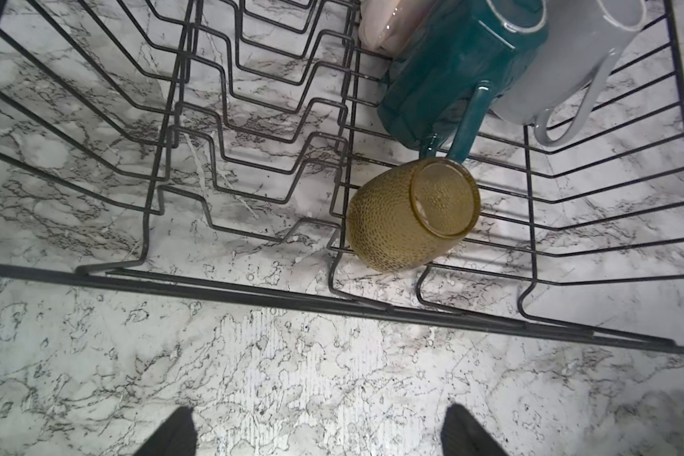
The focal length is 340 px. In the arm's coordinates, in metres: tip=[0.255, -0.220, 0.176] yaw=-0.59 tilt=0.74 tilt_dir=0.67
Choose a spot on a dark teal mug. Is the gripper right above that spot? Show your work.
Dark teal mug: at (471, 48)
Going straight down, the gripper lands at: (252, 359)
Offset right in the image ~ 0.115 m
Offset up in the image ~ 0.179 m
Image right, in the arm's axes = (cos(yaw), sin(yaw)) = (cos(-0.59), sin(-0.59)) = (0.831, -0.556)
Image up, in the arm's axes = (-sin(yaw), cos(yaw)) = (0.556, 0.831)
Move = offset right * image right + offset up * image up = 0.115 * (0.831, -0.556) + 0.179 * (0.556, 0.831) = (0.195, 0.085) m
New position = tip + move = (0.255, -0.220) + (0.195, 0.085) = (0.450, -0.135) m
Length of the move = sqrt(0.195**2 + 0.085**2) = 0.213 m
Lined up (within 0.02 m)? 0.213 >= 0.02, so no
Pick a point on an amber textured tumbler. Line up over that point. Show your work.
Amber textured tumbler: at (414, 211)
Going straight down, the gripper lands at: (252, 359)
Offset right in the image ~ 0.081 m
Offset up in the image ~ 0.084 m
Image right, in the arm's axes = (cos(yaw), sin(yaw)) = (cos(-0.59), sin(-0.59)) = (0.831, -0.556)
Image up, in the arm's axes = (-sin(yaw), cos(yaw)) = (0.556, 0.831)
Move = offset right * image right + offset up * image up = 0.081 * (0.831, -0.556) + 0.084 * (0.556, 0.831) = (0.114, 0.025) m
New position = tip + move = (0.255, -0.220) + (0.114, 0.025) = (0.369, -0.195) m
Length of the move = sqrt(0.114**2 + 0.025**2) = 0.117 m
Already lined up (within 0.02 m)? 0.117 >= 0.02, so no
